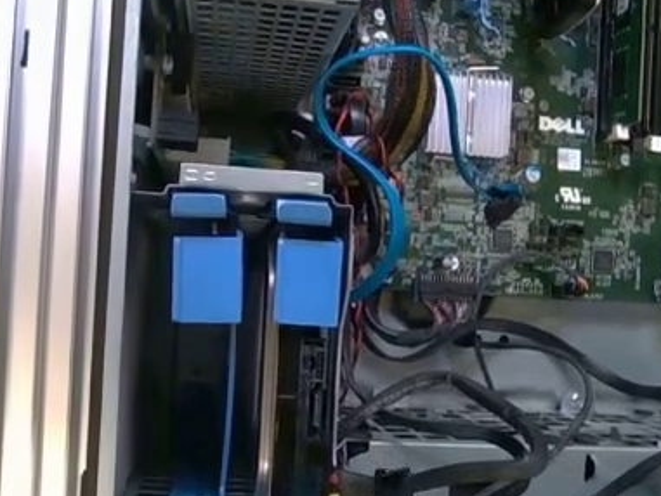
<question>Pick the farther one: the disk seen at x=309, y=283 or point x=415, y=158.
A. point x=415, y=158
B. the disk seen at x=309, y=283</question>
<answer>A</answer>
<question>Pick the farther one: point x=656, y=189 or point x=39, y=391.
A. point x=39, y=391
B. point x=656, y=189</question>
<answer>B</answer>
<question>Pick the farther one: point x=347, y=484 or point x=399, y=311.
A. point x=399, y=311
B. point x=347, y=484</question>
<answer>A</answer>
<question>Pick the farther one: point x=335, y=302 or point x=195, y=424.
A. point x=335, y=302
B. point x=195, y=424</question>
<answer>B</answer>
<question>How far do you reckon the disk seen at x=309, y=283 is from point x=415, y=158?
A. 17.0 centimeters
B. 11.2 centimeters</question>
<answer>A</answer>
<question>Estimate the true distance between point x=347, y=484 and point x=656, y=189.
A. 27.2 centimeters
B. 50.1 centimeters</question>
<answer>A</answer>
